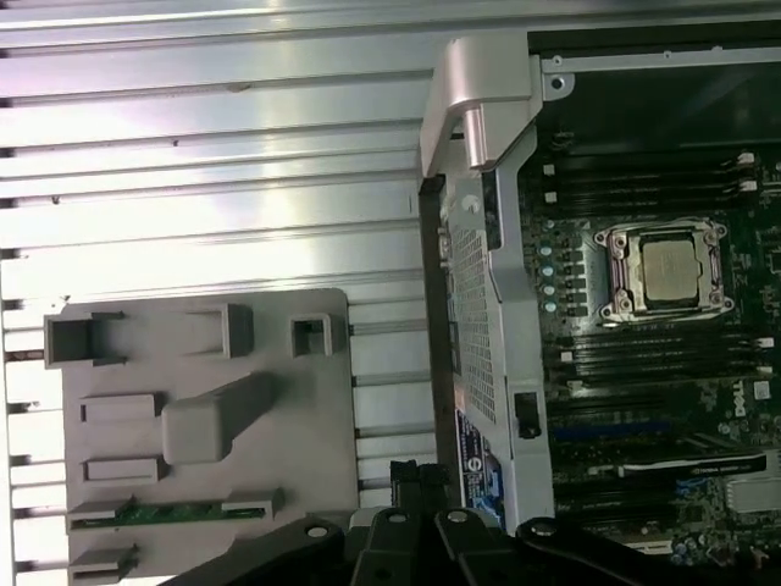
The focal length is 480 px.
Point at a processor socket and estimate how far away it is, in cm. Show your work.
Location: (665, 263)
Opposite edges: (611, 275), (720, 266)
Size in the image = √((720 − 611)² + (275 − 266)²) = 109 px
Physical size ≈ 8.4 cm
Distance from the camera = focal length × physical size ÷ size in the image = 480 × 8.4 ÷ 109 = 37.0 cm
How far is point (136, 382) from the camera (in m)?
0.36
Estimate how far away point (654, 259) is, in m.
0.36
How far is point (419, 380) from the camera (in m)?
0.37
